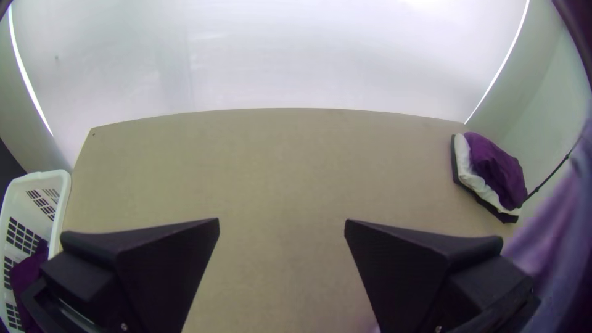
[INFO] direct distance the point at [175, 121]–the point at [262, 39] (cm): 26.6
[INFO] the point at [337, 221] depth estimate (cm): 31.0
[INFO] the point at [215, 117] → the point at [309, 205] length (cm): 25.4
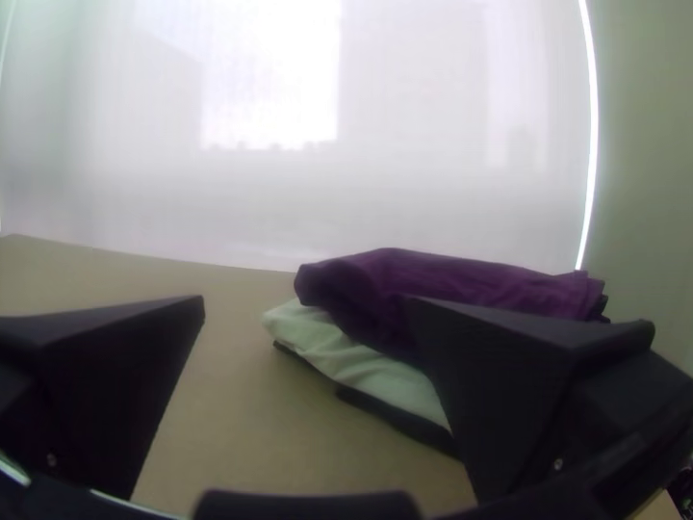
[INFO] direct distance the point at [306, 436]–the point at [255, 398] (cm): 6.3
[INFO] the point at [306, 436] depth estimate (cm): 23.4
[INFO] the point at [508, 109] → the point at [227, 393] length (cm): 70.6
